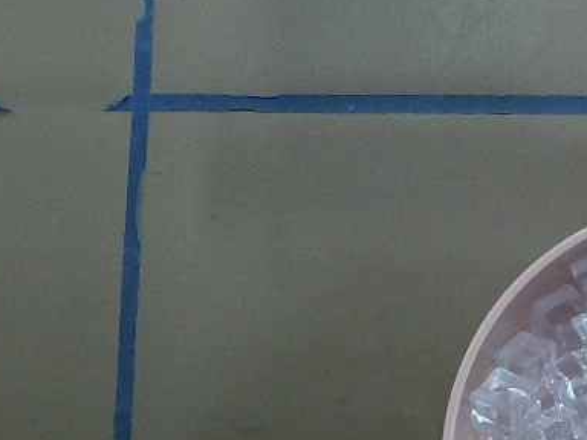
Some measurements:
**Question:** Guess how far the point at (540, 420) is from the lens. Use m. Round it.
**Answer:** roughly 0.30 meters

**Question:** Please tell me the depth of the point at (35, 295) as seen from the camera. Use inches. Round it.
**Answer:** roughly 16 inches

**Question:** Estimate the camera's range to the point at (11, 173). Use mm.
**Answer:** roughly 405 millimeters

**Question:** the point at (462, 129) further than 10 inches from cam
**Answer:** yep

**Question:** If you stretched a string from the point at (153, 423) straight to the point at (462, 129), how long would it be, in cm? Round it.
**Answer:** roughly 22 centimeters

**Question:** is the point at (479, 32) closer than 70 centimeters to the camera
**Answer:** yep

